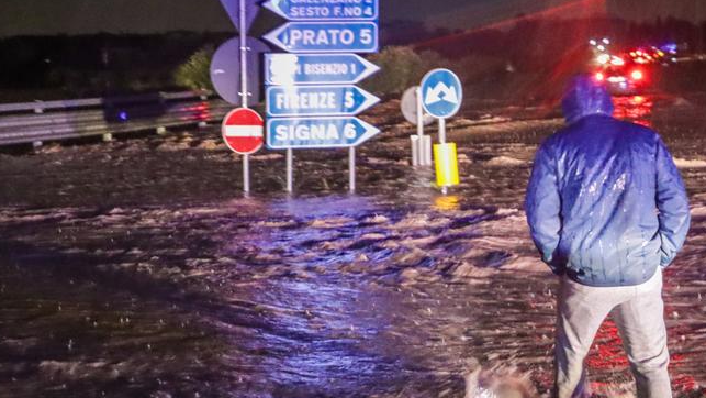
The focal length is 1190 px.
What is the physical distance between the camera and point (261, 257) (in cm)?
1167

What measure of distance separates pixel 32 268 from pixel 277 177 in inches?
332

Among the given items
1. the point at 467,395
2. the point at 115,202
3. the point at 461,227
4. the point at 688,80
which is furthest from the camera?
the point at 688,80

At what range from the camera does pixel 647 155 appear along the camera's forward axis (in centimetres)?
555

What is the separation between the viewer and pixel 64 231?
13.5 metres

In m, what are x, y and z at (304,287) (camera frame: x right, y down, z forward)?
(-0.42, 0.76, 10.27)

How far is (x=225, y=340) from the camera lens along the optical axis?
8.42 metres

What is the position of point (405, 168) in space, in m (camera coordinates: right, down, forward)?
(0.88, -0.51, 20.12)

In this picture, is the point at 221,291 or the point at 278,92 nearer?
the point at 221,291

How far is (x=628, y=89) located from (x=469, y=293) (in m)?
33.4

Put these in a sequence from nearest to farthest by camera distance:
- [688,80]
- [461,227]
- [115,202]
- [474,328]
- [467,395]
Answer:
[467,395], [474,328], [461,227], [115,202], [688,80]

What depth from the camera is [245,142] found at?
16.3 metres

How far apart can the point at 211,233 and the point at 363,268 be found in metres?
2.72

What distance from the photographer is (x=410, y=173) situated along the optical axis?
19.3m

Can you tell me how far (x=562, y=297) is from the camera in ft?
19.1

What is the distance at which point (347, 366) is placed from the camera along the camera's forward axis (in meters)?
7.71

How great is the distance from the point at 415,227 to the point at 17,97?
33.5m

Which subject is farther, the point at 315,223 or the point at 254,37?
the point at 254,37

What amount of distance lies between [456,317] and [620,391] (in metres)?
2.35

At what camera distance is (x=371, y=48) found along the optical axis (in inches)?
683

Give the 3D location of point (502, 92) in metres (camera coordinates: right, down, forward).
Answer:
(6.41, -4.56, 51.70)

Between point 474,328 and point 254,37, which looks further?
point 254,37

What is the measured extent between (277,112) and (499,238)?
5.14 meters
